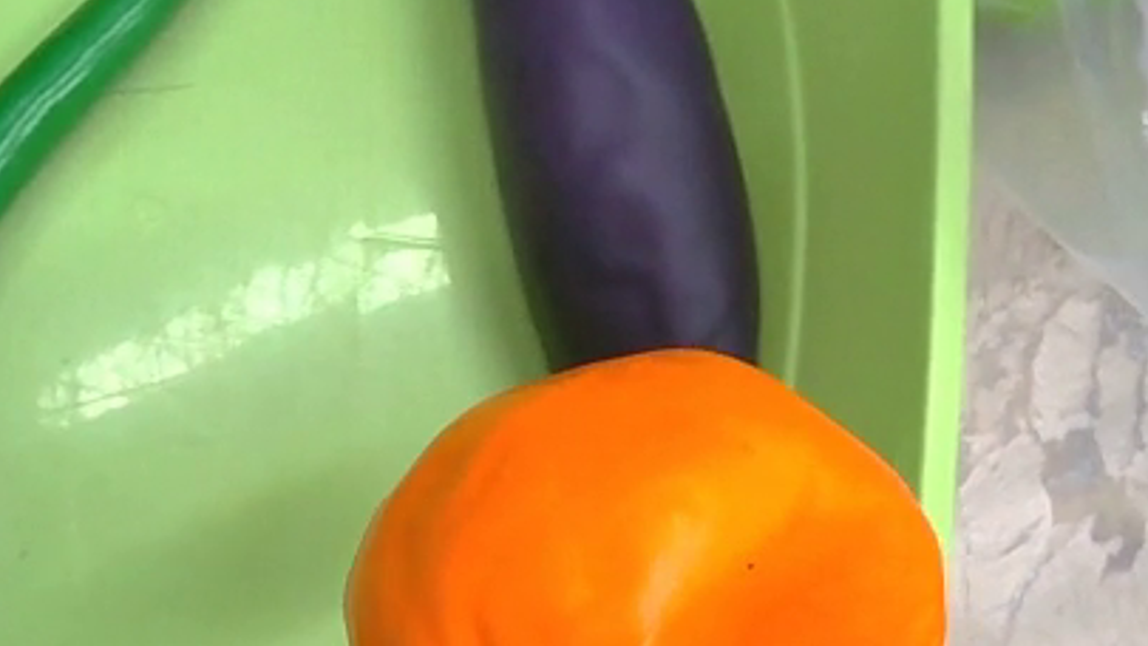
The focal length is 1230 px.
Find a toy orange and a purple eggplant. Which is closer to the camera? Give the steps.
Toy orange: pixel (653, 542), depth ~ 13.7 cm
Purple eggplant: pixel (602, 94), depth ~ 24.2 cm
Comparison: 13.7 < 24.2
Answer: toy orange
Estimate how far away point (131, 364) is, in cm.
24.7
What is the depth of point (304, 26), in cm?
25.9
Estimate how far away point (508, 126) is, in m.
0.254
